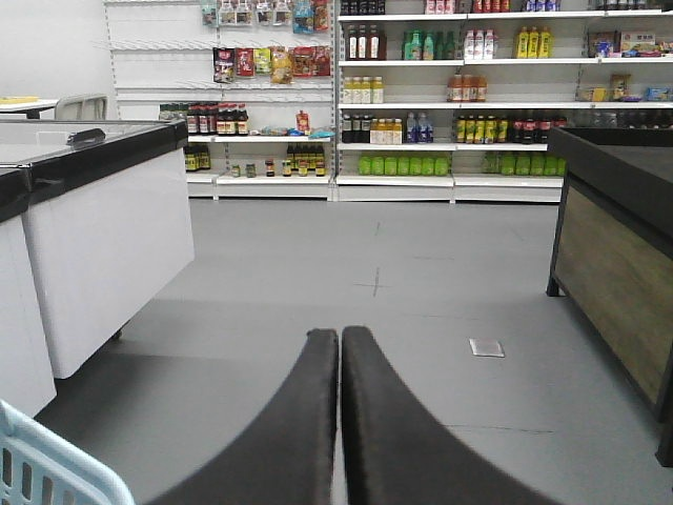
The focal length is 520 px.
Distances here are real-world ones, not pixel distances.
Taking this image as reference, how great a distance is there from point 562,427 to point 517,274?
117.0cm

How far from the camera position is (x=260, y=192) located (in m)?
4.024

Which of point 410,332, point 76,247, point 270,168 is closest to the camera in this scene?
point 76,247

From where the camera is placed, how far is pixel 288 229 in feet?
10.946

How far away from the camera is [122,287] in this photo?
1.461 m

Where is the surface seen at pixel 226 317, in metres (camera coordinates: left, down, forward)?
(0.453, 0.344, 2.201)

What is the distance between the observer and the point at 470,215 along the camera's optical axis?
11.796ft

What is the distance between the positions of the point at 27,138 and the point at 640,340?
1.876 metres

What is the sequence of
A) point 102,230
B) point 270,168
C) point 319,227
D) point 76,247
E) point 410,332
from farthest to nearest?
point 270,168 → point 319,227 → point 410,332 → point 102,230 → point 76,247

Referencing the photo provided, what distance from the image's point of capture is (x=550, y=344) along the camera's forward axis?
1.972 metres

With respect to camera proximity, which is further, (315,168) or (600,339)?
(315,168)

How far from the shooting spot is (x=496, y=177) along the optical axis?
13.060 ft

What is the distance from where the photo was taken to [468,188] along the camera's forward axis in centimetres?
383.6

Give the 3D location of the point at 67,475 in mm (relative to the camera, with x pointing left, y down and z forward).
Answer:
(155, 140, 307)

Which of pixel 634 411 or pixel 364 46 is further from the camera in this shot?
pixel 364 46

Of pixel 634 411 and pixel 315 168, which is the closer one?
pixel 634 411

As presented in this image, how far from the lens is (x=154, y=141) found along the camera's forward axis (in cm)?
158.9

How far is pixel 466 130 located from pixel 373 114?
2.323 ft

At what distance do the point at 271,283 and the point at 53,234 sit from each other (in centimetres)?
142.3

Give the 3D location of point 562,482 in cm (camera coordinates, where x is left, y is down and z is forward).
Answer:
(-58.3, 63.1, 134.1)

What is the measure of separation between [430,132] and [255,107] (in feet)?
4.640

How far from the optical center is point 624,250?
5.358 feet

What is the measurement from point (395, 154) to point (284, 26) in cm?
129.6
